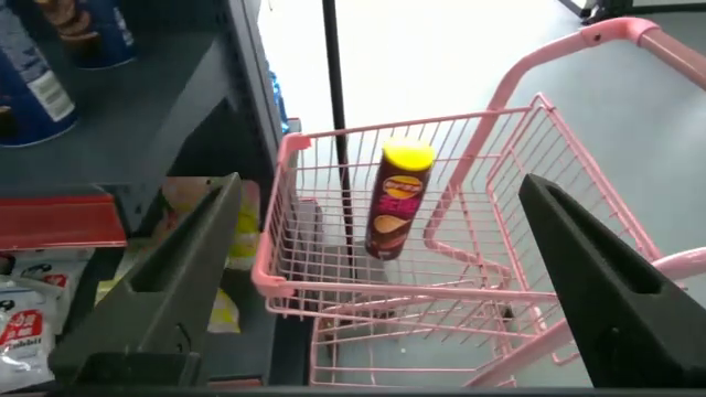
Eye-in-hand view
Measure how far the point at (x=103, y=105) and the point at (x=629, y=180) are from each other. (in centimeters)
186.3 cm.
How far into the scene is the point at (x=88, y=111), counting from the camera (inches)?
11.8 in.
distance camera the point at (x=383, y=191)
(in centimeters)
45.6 cm.
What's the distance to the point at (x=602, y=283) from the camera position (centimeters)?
7.7 cm.
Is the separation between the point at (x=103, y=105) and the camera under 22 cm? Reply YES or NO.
NO.
